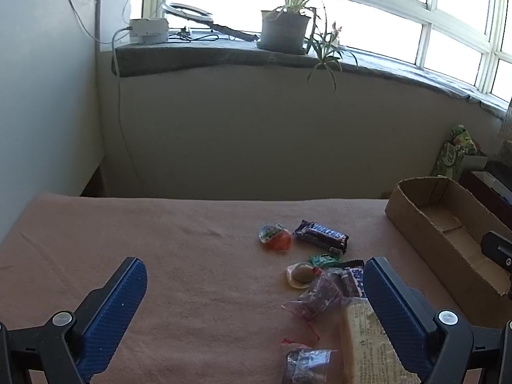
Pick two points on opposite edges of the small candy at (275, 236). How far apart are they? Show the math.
True size ~ 4.6 cm
Edges: (260, 229), (290, 244)
Size in the image = sqrt((290 - 260)**2 + (244 - 229)**2) = 34 px
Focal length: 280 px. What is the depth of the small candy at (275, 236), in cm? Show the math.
Depth = focal length * true size / size in the image = 280 * 4.6 / 34 = 37.9 cm
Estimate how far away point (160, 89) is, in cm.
68.2
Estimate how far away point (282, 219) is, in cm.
41.1
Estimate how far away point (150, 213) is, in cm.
38.8
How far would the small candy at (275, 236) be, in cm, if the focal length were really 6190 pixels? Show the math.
Depth = focal length * true size / size in the image = 6190 * 4.6 / 34 = 837.5 cm
